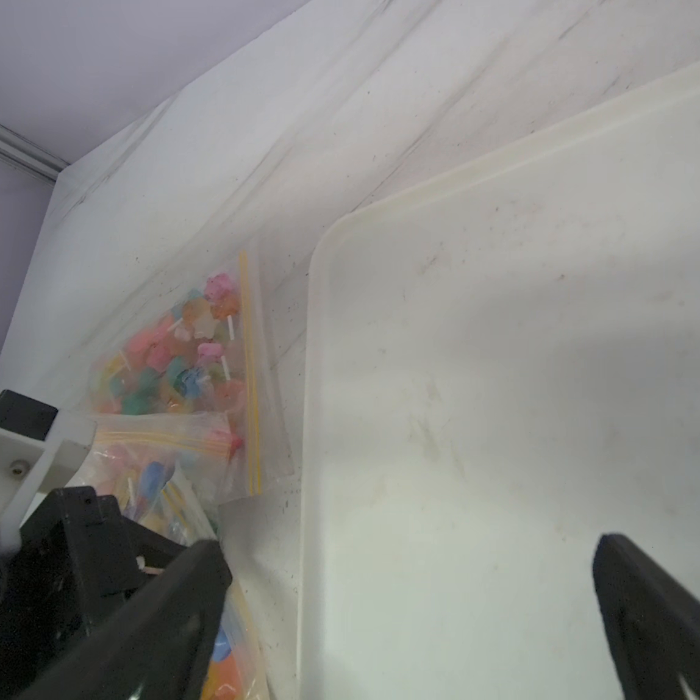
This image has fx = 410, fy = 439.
end effector lateral offset to the ziploc bag at pixel [189, 366] (meters; count left as positive)	+0.167
sideways alignment to the white plastic tray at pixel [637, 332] (meters; positive means left)	-0.105
the white plastic tray vertical displacement from gripper boresight, wrist camera (meters; positive means down)	-0.003
distance camera to the white plastic tray (meters)	0.185
the ziploc bag at pixel [189, 366] distance along gripper axis (meters)	0.206
